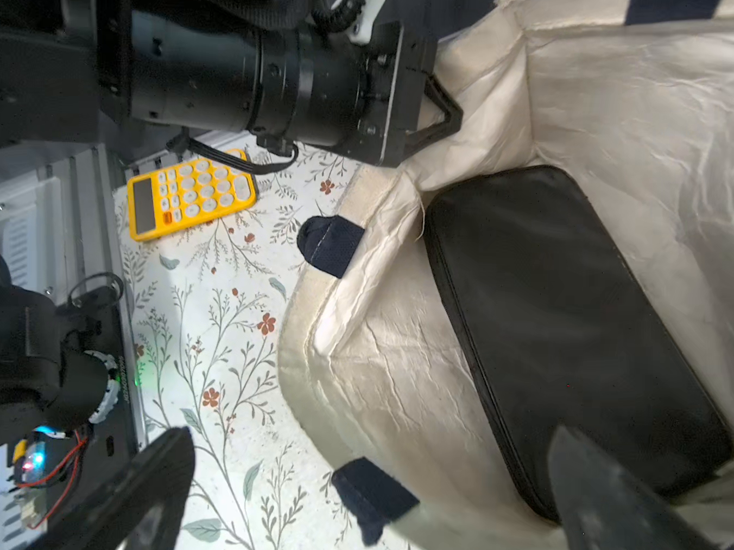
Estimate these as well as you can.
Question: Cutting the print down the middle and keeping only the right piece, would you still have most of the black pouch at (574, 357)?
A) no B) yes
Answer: B) yes

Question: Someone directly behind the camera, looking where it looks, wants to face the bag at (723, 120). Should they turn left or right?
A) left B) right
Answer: B) right

